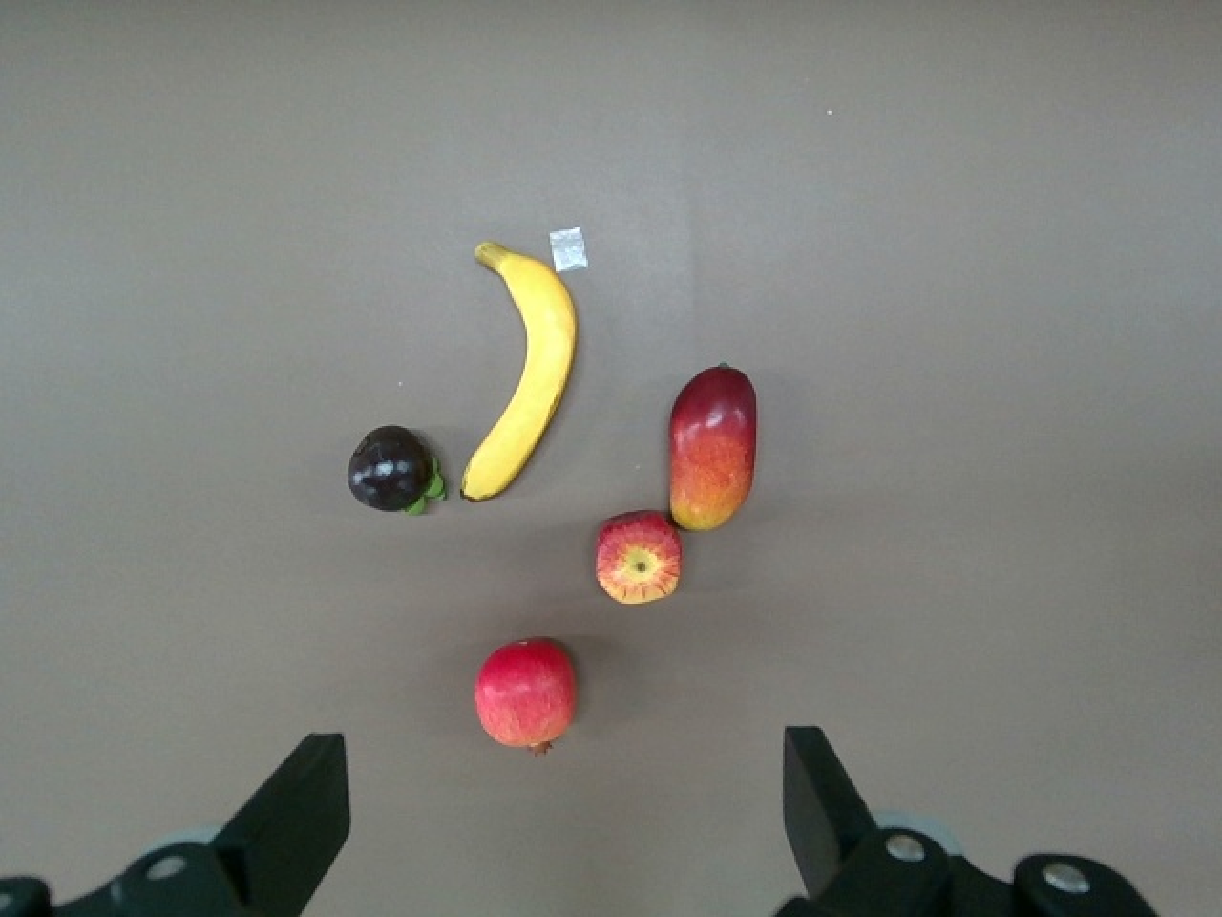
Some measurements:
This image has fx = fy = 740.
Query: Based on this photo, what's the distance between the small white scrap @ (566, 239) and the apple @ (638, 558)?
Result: About 24.1 cm
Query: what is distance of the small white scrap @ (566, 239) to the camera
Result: About 55.0 cm
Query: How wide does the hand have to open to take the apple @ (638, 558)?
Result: About 6.0 cm
